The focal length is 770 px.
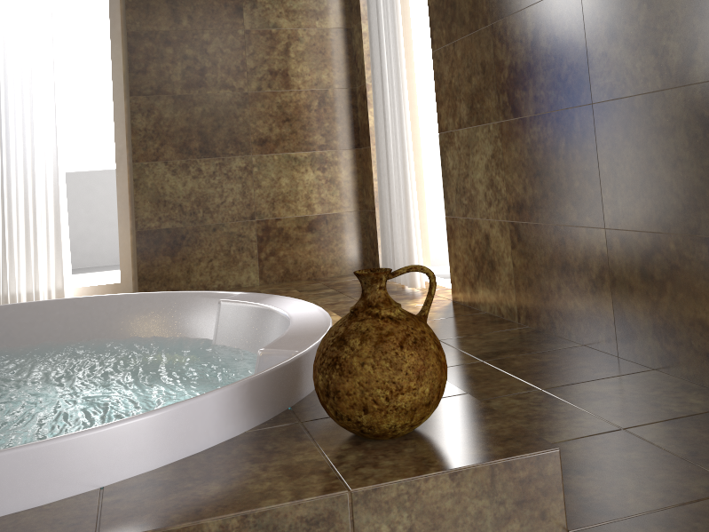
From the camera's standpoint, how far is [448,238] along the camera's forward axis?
130 inches

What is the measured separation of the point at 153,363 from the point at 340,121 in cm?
241

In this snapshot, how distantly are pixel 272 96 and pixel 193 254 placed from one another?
0.97 metres

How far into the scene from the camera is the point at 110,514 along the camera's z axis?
1.15m

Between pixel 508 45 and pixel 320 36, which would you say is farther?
pixel 320 36

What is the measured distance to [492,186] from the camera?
9.33ft

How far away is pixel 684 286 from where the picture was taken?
1.91m

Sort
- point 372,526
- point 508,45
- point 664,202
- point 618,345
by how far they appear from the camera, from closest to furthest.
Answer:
1. point 372,526
2. point 664,202
3. point 618,345
4. point 508,45

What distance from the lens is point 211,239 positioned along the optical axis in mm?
4243

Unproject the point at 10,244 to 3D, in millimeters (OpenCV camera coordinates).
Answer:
(-1715, -113, 3925)

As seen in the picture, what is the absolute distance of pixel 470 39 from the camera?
2847 millimetres

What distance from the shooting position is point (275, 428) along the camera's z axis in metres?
1.46

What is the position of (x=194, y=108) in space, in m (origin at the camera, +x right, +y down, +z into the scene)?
(-0.88, -0.85, 4.15)

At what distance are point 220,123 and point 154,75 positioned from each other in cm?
44

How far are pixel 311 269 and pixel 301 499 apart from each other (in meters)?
3.29

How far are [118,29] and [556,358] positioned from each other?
304 cm

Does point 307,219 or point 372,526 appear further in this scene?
point 307,219

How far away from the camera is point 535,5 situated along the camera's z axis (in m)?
2.36

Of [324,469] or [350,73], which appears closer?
[324,469]

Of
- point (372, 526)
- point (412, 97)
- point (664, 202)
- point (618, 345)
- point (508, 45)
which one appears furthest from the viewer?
point (412, 97)

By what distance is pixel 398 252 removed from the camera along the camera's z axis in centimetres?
383

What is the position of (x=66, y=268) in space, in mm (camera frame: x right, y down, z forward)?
(-1471, 4, 4053)

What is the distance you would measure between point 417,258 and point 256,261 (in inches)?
43.4
